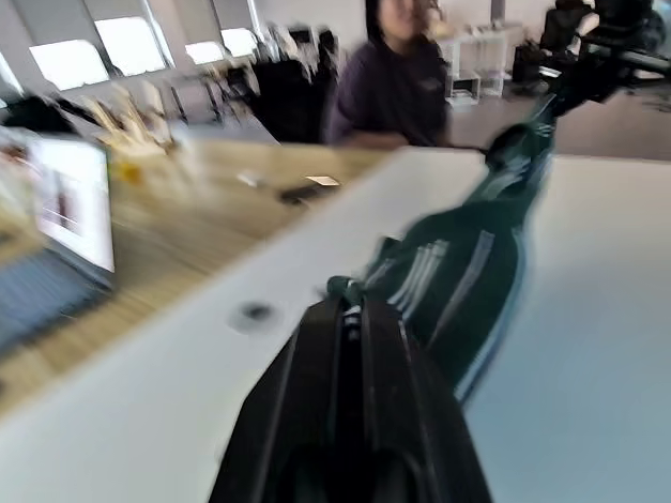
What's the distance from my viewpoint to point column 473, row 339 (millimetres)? 105 mm.
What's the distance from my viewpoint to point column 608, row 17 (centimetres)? It's about 31.0 cm away.
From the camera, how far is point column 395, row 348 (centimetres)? I'd estimate 6.7 cm.
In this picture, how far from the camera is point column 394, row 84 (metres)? 0.970 m.
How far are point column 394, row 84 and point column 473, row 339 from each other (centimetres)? Around 101.4 cm, point to point.
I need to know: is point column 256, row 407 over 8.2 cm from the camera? no
